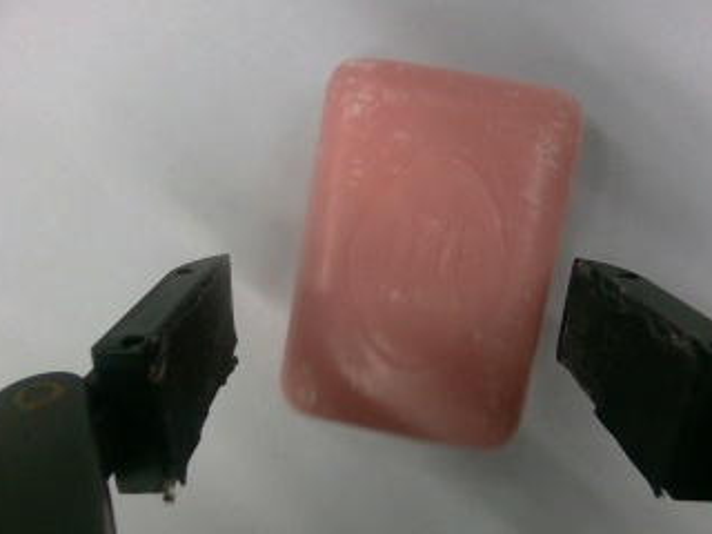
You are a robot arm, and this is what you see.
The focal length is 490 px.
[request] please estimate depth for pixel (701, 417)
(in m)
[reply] around 0.065 metres
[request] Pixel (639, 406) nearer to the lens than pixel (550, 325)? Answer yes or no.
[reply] yes
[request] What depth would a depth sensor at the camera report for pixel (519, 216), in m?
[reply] around 0.094 metres
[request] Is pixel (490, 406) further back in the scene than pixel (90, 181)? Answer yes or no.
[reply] no
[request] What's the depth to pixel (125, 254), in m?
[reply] around 0.130 metres
